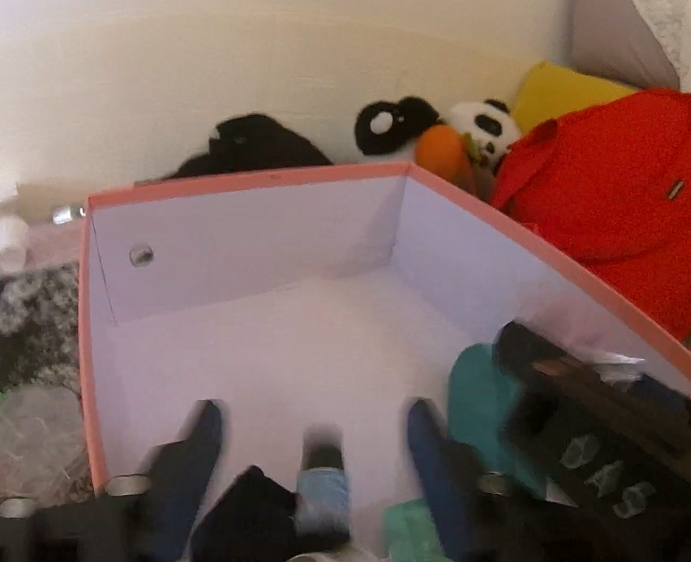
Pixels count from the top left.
Okay, the green pack at (421, 555) versus the white cup at (9, 241): which one's closer to the camera? Format: JSON

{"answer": "green pack"}

Please estimate how far the green pack at (421, 555) lies from the pink box at (245, 182). I need it in centimeters. Format: JSON

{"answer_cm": 28.7}

Is the surface at (162, 516) less than 9.6 centimetres from the camera? Format: JSON

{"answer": true}

Depth estimate for the surface at (223, 147), please. I need it in centimeters. Format: JSON

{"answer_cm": 54.6}

Which is more close to camera, the pink box at (245, 182) or the surface at (393, 281)? Format: JSON

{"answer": "pink box at (245, 182)"}

Tell me how far into the scene the surface at (343, 182) sits, measured from the camera. I need it in centimeters. Format: JSON

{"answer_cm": 31.8}

Compute the depth of the surface at (218, 134) in camera coordinates. I need it in centimeters. Format: JSON

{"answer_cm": 54.3}

I want to know how far the surface at (211, 356) is from the camera. I need it in centimeters. Format: JSON

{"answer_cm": 26.5}

